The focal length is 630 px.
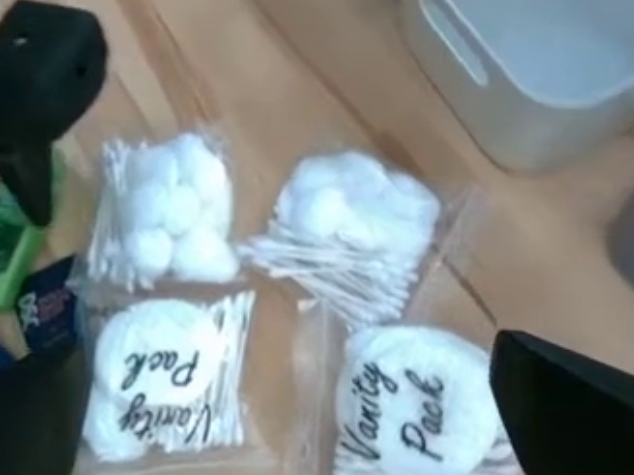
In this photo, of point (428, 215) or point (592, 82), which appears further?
point (592, 82)

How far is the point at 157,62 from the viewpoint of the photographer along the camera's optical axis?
393 mm

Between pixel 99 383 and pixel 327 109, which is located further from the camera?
pixel 327 109

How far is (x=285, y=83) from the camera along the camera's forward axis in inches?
14.92

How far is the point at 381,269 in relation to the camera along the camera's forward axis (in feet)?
1.044

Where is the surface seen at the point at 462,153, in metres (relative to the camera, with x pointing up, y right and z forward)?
(0.045, 0.077, 0.353)

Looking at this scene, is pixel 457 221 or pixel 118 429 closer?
pixel 118 429

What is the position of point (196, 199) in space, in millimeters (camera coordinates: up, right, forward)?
(20, -65, 331)

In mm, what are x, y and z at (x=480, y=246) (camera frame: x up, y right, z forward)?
(-5, 82, 333)

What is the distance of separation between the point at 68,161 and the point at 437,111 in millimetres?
219

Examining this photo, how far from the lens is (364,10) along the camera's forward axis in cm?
39.3

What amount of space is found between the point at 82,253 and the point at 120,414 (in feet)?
0.348

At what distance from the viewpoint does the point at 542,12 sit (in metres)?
0.379

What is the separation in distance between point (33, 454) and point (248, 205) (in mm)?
277

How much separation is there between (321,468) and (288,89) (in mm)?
214

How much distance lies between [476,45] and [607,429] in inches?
9.07

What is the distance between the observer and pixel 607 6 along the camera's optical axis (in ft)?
1.236

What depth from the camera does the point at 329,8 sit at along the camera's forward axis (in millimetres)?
396

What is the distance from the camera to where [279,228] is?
329 mm

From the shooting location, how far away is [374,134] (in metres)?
0.362

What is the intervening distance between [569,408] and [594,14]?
0.339m

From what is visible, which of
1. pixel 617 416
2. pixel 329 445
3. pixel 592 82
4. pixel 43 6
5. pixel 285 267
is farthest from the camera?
pixel 592 82

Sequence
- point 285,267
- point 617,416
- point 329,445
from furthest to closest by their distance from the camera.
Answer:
point 285,267, point 329,445, point 617,416
